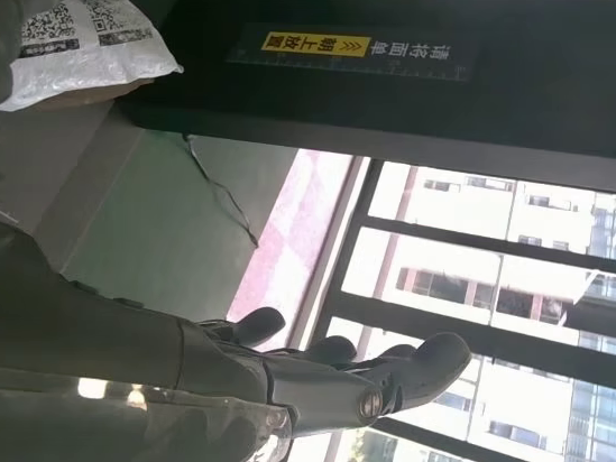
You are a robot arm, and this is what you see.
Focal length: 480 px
point (x=297, y=9) distance from lens: 39.9 cm.
point (x=301, y=54)/point (x=202, y=241) farther from lens: Point (x=202, y=241).
sensor-to-point (x=247, y=52) distance: 39.4 cm.
estimated depth of point (x=573, y=157): 27.7 cm.
point (x=286, y=56) depth from viewpoint: 37.9 cm.
